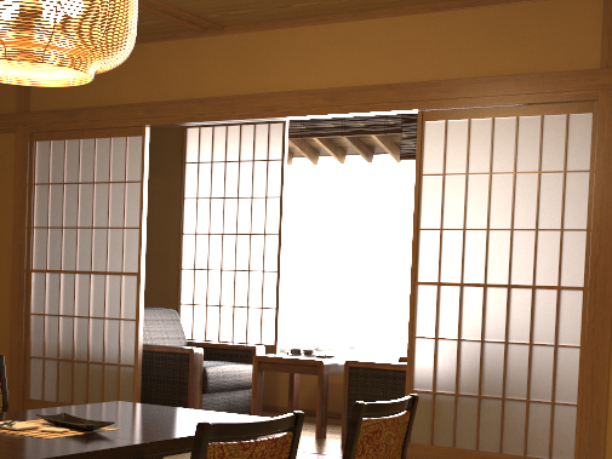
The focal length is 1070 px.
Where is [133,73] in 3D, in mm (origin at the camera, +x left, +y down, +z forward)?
(1094, -984, 6980)

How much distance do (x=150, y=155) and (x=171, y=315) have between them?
1.69 metres

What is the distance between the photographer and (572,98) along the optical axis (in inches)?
216

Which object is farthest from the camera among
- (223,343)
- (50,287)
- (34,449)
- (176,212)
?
(50,287)

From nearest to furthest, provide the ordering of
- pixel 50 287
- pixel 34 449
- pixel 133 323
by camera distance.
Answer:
pixel 34 449 < pixel 133 323 < pixel 50 287

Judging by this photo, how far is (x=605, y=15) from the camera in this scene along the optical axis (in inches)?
214

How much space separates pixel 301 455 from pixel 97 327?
4.49 m

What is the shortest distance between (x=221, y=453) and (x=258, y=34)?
3.90m

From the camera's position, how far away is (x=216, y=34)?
262 inches

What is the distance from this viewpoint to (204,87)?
668cm

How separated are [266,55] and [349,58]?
22.3 inches

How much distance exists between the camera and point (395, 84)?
5.99 meters

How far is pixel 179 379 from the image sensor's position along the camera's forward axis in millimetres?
7065

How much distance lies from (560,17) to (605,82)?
16.8 inches

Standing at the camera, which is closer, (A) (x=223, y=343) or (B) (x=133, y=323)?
(A) (x=223, y=343)

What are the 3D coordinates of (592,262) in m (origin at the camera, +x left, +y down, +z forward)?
(-1.43, 0.16, 5.36)

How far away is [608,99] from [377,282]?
9.41 metres

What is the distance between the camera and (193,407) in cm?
702

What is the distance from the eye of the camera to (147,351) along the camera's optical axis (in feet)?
23.7

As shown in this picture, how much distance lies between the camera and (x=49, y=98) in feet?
24.1

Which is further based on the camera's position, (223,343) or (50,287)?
(50,287)

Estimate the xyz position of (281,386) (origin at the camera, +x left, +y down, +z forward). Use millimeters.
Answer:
(187, 1214, 8214)
